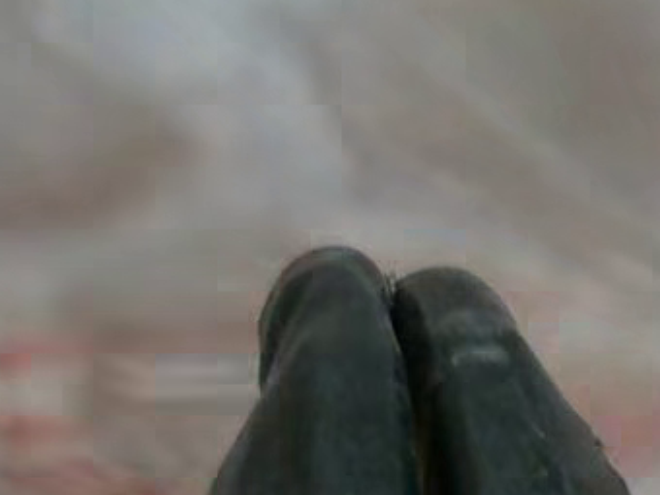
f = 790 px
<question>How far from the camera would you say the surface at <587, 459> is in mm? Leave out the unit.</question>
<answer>62</answer>
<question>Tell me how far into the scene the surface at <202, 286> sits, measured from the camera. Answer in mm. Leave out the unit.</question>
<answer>202</answer>
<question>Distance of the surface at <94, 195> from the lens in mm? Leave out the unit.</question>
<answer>181</answer>
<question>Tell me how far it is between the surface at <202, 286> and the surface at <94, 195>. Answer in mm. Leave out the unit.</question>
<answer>37</answer>
